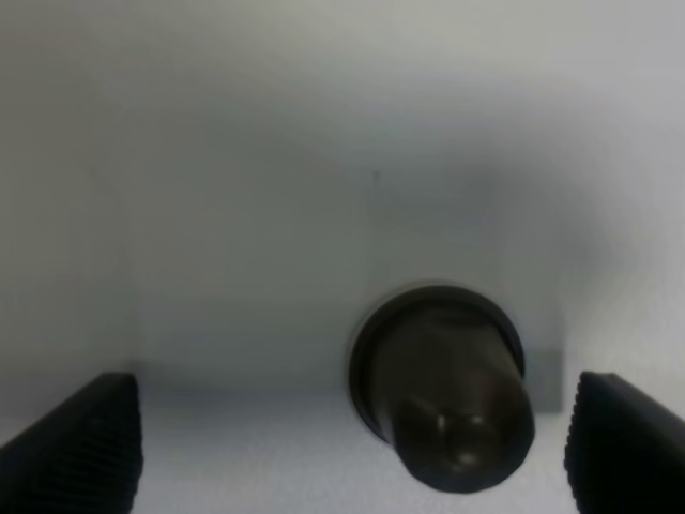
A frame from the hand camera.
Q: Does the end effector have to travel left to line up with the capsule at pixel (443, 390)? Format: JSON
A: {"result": false}
